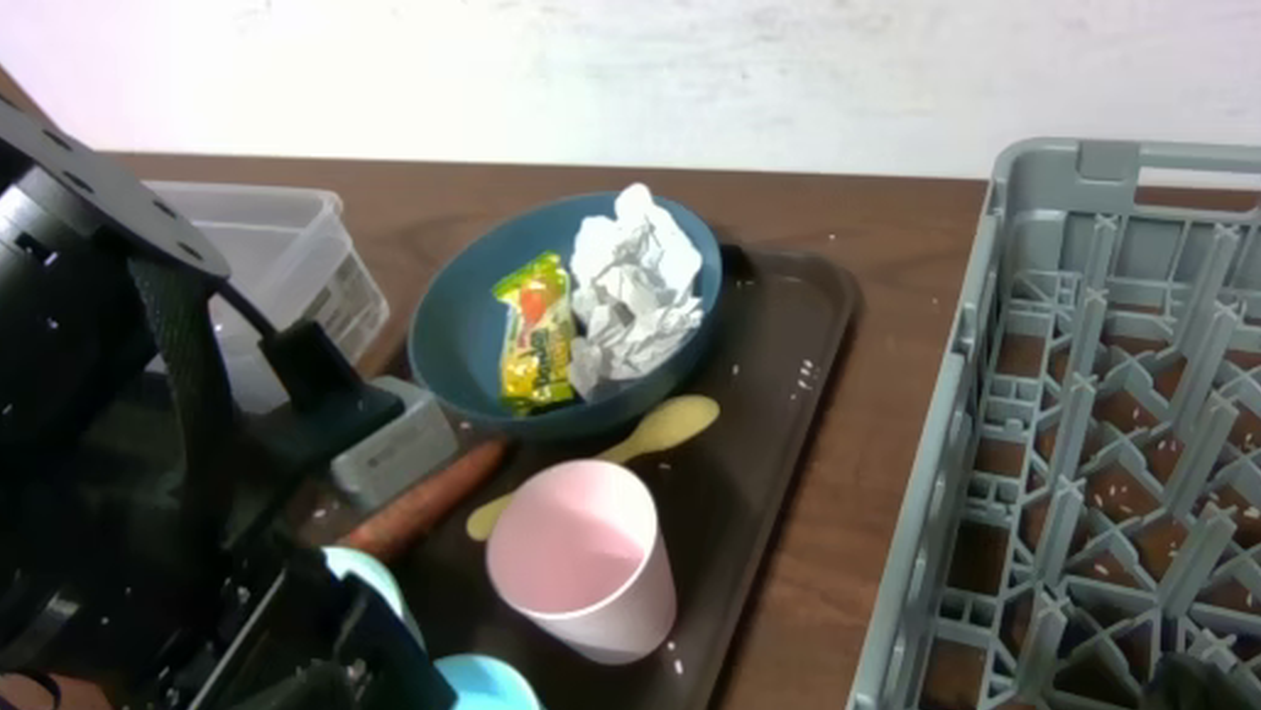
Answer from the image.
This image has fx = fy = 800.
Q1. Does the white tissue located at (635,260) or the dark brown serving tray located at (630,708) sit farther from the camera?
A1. The white tissue

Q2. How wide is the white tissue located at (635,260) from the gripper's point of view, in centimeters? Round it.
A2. 7 centimeters

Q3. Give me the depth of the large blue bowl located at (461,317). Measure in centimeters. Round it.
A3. 53 centimeters

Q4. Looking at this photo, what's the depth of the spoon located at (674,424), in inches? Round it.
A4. 18 inches

